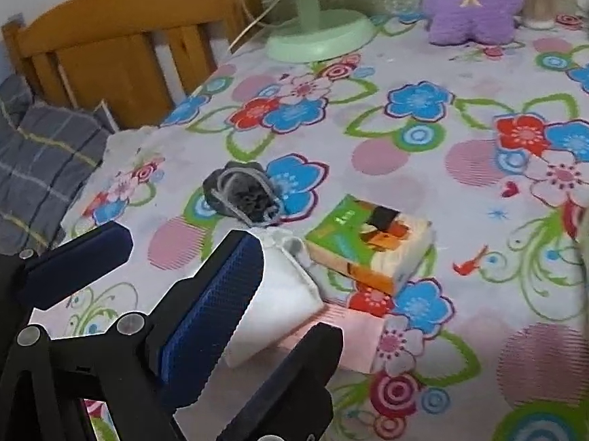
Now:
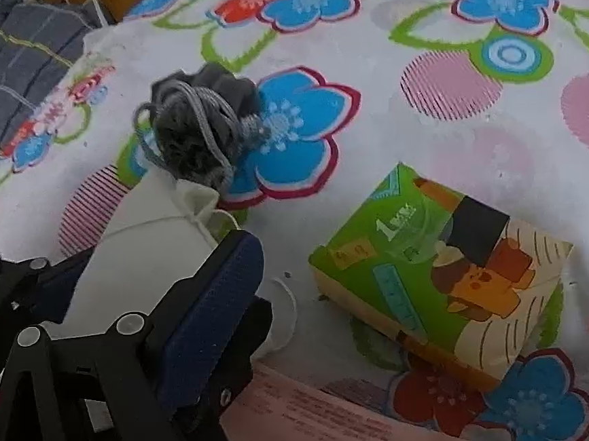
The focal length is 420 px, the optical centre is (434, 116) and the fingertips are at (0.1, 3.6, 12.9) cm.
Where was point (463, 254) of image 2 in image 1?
[376, 227]
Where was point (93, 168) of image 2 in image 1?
[165, 219]
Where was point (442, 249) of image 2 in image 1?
[366, 226]
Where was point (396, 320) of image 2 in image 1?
[344, 257]
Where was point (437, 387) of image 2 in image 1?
[370, 298]
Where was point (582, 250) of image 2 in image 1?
[448, 232]
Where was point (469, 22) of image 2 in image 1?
[394, 117]
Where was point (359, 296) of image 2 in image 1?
[328, 249]
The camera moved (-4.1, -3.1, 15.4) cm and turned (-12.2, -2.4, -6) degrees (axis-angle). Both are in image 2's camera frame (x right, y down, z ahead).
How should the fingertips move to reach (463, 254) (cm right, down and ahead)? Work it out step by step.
Same point in image 1: (376, 227)
Lens distortion: small
With the camera's turn undone = (376, 227) rotated by (12.2, 2.4, 6) degrees = (389, 129)
Shift in y = 129 - 254 = -125 px
Pixels from centre = 129 - 116 = 13 px
Depth = (focal length * move down - pixels from centre * move ahead) / shift = (420 * (-3.1) - 13 * 15.4) / (-125) = (-1302 - 200.2) / (-125) = -1502.2 / (-125) = 12.0 cm
Right of the camera: about 0.9 cm
Down from the camera: about 4.1 cm
Offset = (right, down, depth) - fingertips = (0.9, 4.1, 12.0) - (0.1, 3.6, 12.9) = (0.8, 0.5, -0.9) cm
Would closing now pinch that exact spot? yes
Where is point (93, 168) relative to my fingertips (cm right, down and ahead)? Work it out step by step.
Same point in image 1: (165, 219)
Lens distortion: too large to triangulate
Estimated depth: about 17.3 cm
Right of the camera: about -18.8 cm
Down from the camera: about 2.9 cm
Offset = (right, down, depth) - fingertips = (-18.8, 2.9, 17.3) - (0.1, 3.6, 12.9) = (-18.9, -0.7, 4.4) cm
Would closing now pinch that exact spot? no
